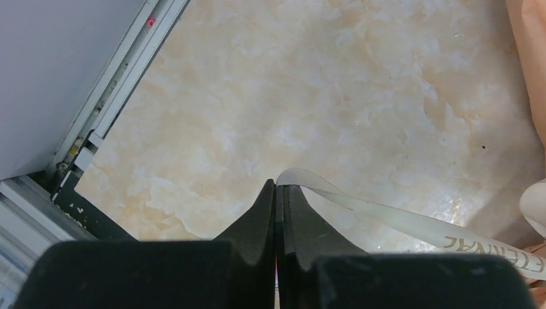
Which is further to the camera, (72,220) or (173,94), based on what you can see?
(72,220)

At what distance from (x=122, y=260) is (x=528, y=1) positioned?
256 mm

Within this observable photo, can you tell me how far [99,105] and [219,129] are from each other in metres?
0.159

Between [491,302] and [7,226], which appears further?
[7,226]

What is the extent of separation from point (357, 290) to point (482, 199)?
0.916 feet

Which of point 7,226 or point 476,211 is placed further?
point 7,226

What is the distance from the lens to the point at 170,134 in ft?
0.973

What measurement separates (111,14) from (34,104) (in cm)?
10.5

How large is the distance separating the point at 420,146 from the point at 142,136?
23.5cm

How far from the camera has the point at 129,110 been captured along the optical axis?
0.300 metres

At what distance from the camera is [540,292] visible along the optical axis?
0.218 meters

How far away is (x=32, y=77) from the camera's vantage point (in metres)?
0.278

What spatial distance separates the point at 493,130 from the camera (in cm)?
25.1

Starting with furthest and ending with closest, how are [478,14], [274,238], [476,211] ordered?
[476,211] > [478,14] > [274,238]

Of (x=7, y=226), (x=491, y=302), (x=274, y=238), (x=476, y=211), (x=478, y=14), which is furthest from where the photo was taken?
(x=7, y=226)

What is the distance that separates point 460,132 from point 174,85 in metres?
0.235

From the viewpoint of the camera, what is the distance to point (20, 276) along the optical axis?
0.341 m

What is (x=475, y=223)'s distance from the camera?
0.266 metres

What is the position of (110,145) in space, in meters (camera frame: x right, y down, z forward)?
(-0.147, -0.008, 0.308)

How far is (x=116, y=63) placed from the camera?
34.6 centimetres

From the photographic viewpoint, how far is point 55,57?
0.933 feet

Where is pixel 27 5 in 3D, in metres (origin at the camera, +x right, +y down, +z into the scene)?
(-0.168, -0.102, 0.231)

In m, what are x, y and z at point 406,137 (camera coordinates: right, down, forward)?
(0.105, -0.013, 0.263)
